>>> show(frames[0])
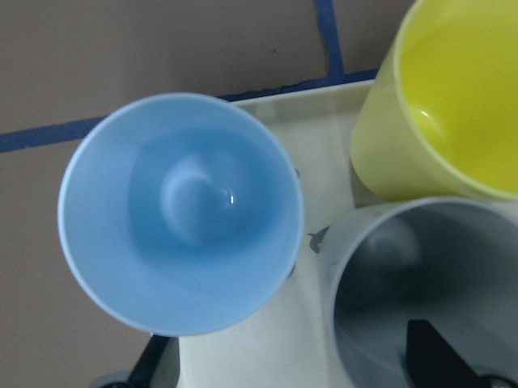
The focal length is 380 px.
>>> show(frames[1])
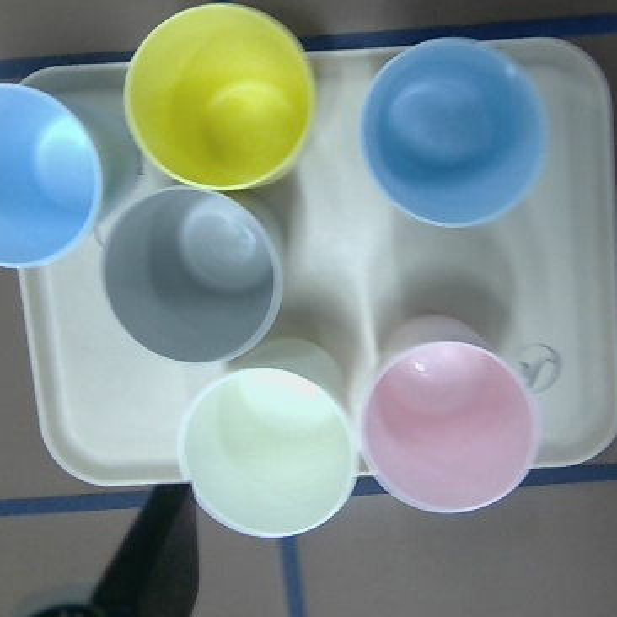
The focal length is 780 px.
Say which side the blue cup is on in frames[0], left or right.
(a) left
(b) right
a
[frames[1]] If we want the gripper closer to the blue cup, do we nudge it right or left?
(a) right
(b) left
a
